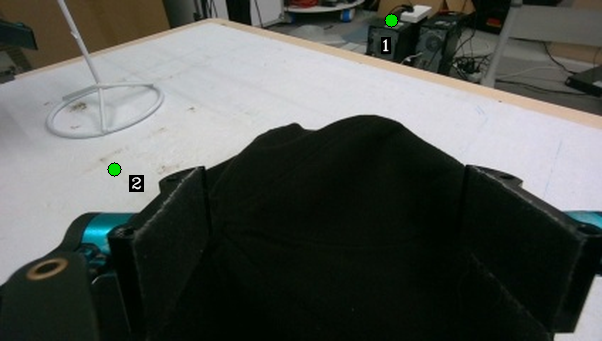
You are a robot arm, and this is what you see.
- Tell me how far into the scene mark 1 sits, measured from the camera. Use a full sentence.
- The z-distance from the camera to mark 1 is 153.5 centimetres.
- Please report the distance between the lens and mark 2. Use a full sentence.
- From the lens, mark 2 is about 30.2 centimetres away.
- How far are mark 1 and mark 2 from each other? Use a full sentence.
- Measured point to point, mark 1 and mark 2 are 157.6 centimetres apart.
